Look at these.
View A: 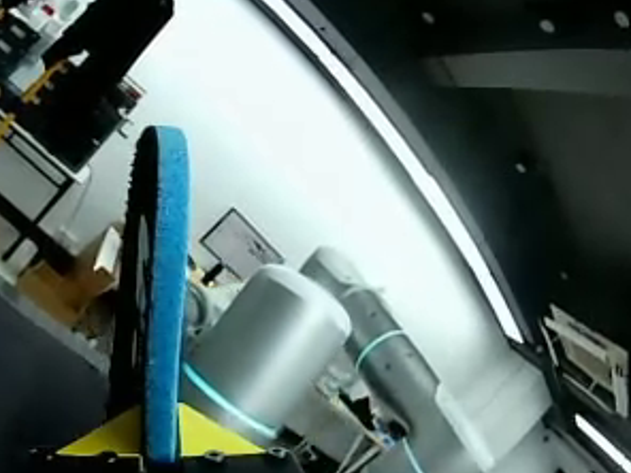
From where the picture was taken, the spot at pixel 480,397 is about 5.07 m away.
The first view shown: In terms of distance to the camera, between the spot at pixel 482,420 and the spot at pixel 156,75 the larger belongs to the spot at pixel 482,420.
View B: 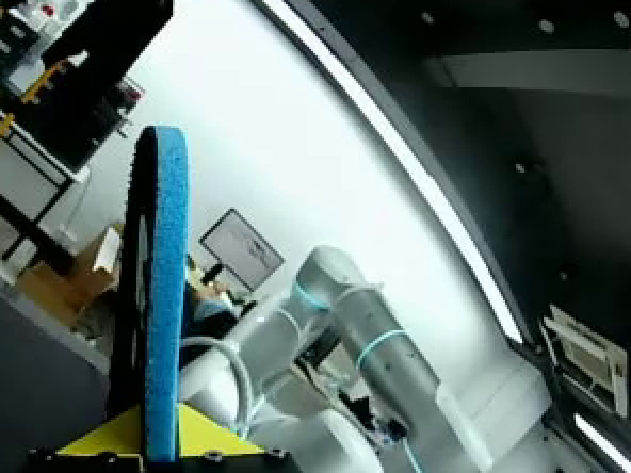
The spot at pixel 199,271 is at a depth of 3.11 m.
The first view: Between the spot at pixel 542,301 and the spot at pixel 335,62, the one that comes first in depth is the spot at pixel 335,62.
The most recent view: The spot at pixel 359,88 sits 3.12 m from the camera.
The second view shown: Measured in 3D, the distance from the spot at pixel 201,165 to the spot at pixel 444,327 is 2.93 m.
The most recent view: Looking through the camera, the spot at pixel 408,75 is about 3.21 m away.
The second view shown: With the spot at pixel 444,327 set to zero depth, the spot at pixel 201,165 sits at -1.32 m.
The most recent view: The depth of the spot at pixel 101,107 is 2.40 m.
